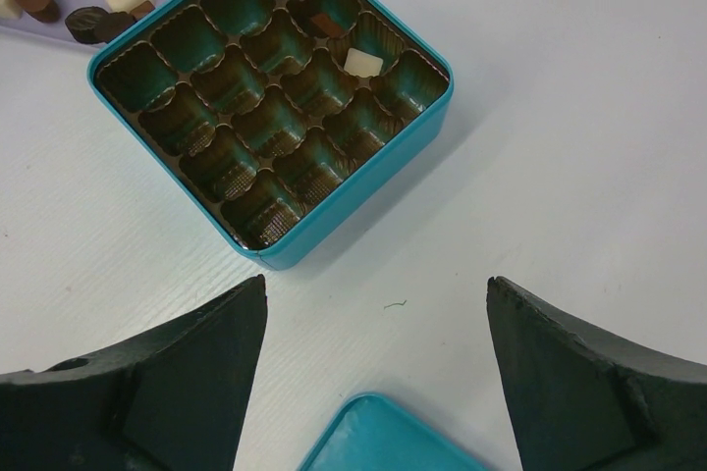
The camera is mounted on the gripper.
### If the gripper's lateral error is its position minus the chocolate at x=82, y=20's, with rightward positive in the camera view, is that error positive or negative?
Positive.

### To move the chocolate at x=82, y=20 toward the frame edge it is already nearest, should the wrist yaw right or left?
Right.

